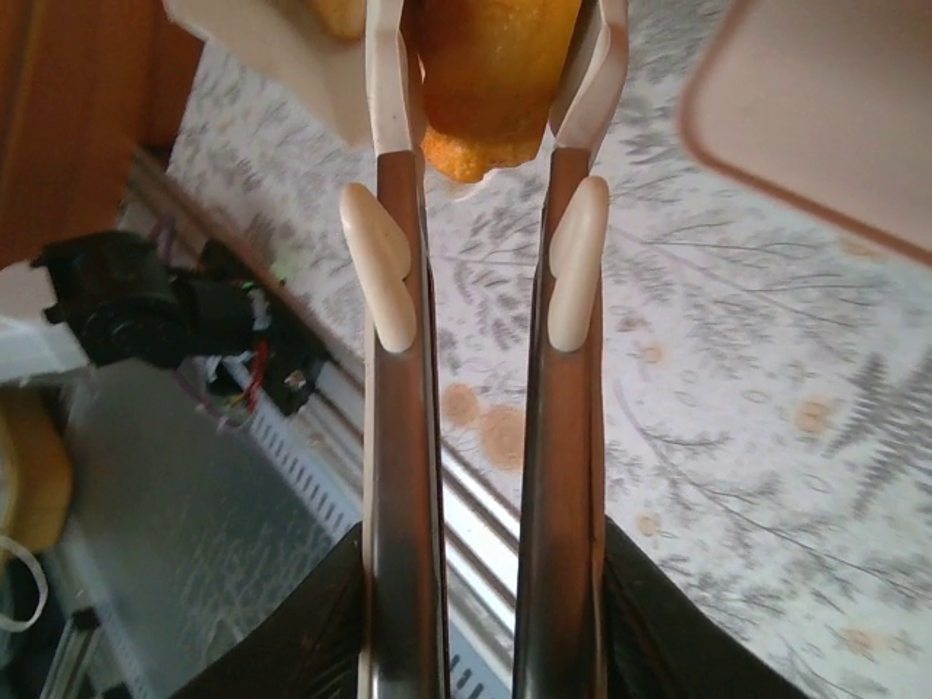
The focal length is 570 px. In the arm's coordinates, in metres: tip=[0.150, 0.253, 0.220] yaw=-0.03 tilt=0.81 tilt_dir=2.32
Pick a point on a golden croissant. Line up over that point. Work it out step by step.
Golden croissant: pixel (487, 74)
Where the gripper would land: (746, 444)
Offset right in the image: about -0.007 m
Offset up in the image: about 0.093 m
Image right, in the arm's axes = (cos(yaw), sin(yaw)) = (cos(-0.03), sin(-0.03)) = (1.000, -0.030)
Image up, in the arm's axes = (-sin(yaw), cos(yaw)) = (0.030, 1.000)
Move = offset right * image right + offset up * image up = -0.007 * (1.000, -0.030) + 0.093 * (0.030, 1.000) = (-0.004, 0.093) m
New position = tip + move = (0.150, 0.253) + (-0.004, 0.093) = (0.146, 0.346) m
Distance to move = sqrt((-0.004)^2 + 0.093^2) = 0.093 m
Already lined up (within 0.02 m)? 0.093 >= 0.02, so no
